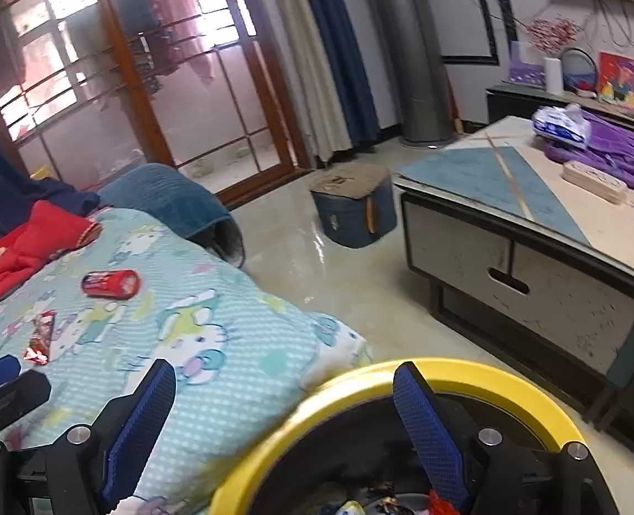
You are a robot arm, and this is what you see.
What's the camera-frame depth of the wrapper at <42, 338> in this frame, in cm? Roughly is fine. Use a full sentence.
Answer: The camera is separated from the wrapper at <42, 338> by 29 centimeters.
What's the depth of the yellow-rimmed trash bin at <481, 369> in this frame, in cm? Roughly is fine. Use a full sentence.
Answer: The camera is separated from the yellow-rimmed trash bin at <481, 369> by 23 centimeters.
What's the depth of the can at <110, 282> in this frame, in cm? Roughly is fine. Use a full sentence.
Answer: The camera is separated from the can at <110, 282> by 33 centimeters.
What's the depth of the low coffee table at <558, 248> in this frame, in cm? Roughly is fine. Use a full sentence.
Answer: The camera is separated from the low coffee table at <558, 248> by 47 centimeters.
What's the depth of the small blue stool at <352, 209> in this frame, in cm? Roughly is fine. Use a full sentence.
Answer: The camera is separated from the small blue stool at <352, 209> by 124 centimeters.
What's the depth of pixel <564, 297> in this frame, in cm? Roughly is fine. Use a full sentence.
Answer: The camera is separated from pixel <564, 297> by 50 centimeters.
